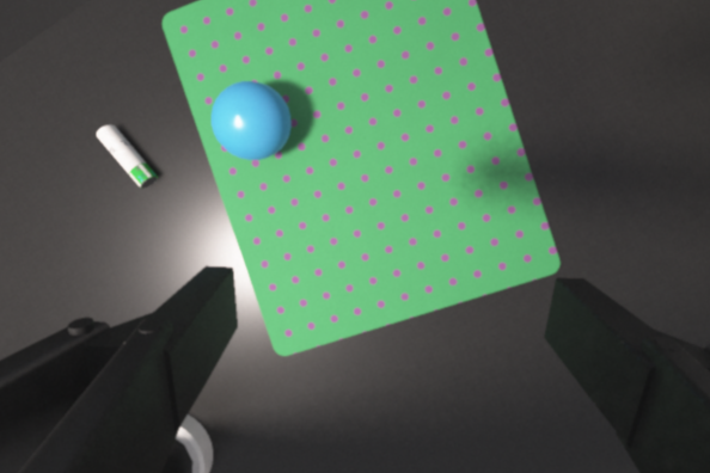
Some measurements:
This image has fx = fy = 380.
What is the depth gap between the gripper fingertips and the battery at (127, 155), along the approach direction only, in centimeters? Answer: 25.1 cm
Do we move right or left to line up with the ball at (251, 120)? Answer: left
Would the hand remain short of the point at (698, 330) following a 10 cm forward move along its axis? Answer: yes
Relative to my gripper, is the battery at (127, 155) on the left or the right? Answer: left
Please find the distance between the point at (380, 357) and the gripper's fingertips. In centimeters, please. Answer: 27.3 cm
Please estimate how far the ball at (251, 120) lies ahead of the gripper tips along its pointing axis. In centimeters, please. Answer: 20.2 cm
